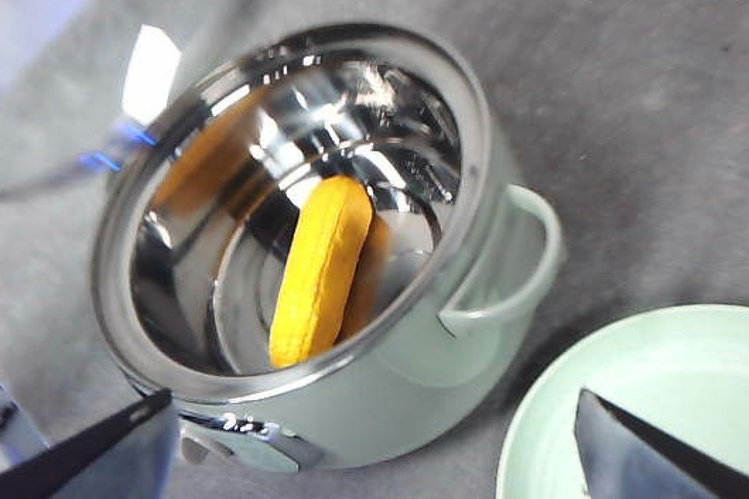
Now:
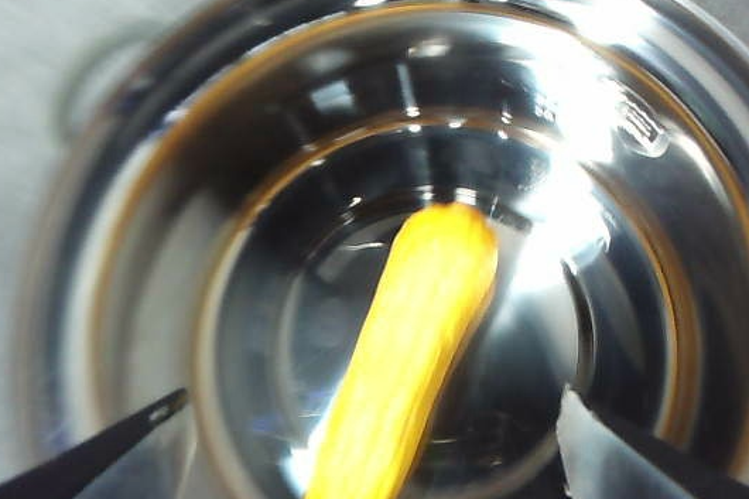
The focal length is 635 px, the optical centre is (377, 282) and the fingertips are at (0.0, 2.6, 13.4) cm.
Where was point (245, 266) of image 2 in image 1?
[241, 248]
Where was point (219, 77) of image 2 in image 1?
[194, 134]
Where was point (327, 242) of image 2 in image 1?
[283, 234]
